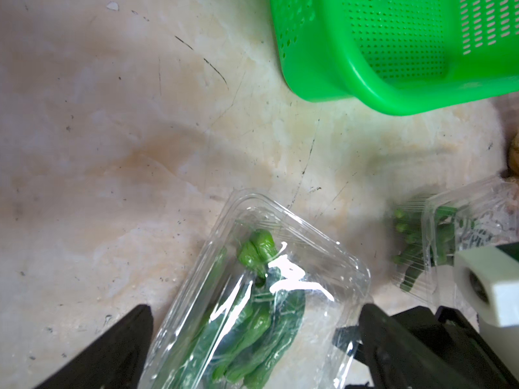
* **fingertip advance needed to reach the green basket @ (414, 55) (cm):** 26.9
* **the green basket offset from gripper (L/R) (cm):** right by 21.0
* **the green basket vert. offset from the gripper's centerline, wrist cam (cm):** up by 10.9
